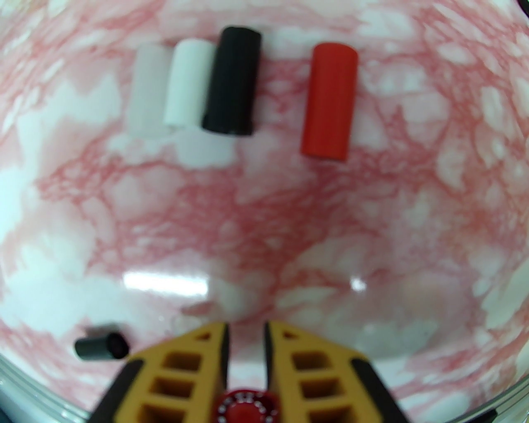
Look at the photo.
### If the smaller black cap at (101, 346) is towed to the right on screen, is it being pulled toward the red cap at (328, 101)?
yes

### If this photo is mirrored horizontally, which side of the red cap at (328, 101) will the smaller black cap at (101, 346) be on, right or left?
right

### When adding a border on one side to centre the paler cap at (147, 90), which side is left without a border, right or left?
right

